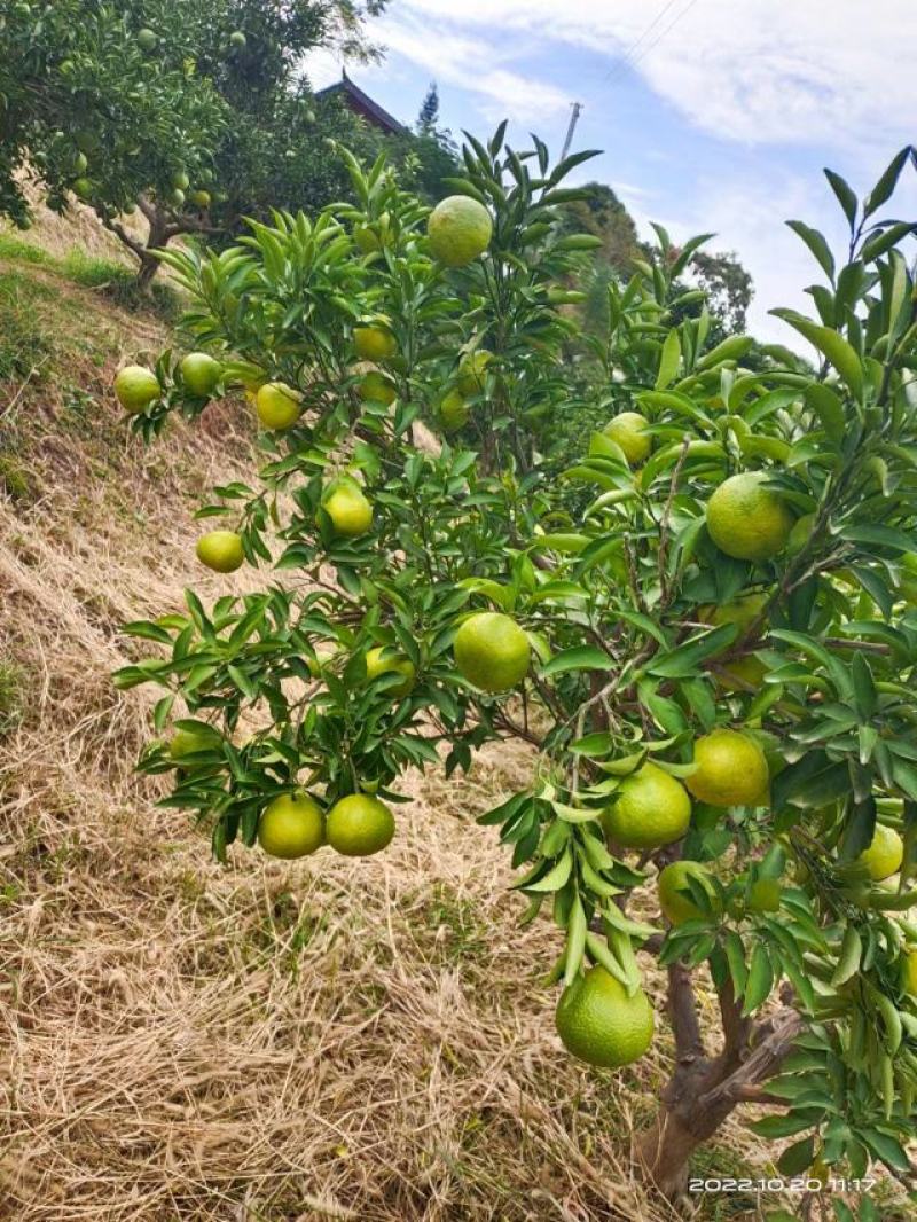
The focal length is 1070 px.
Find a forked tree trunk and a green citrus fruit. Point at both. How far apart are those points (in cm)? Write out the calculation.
Forked tree trunk: pixel (707, 1080), depth ≈ 124.8 cm
Green citrus fruit: pixel (604, 1020), depth ≈ 76.6 cm
Offset across the image ≈ 31.6 cm
Depth offset = 124.8 − 76.6 = 48.2 cm
Distance = √(offset across the image² + depth offset²) = √(31.6² + 48.2²) = 57.6 cm
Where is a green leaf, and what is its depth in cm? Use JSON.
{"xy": [829, 347], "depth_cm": 70.6}
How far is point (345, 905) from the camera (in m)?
1.758
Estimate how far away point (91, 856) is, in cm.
169.6
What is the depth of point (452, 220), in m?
0.988
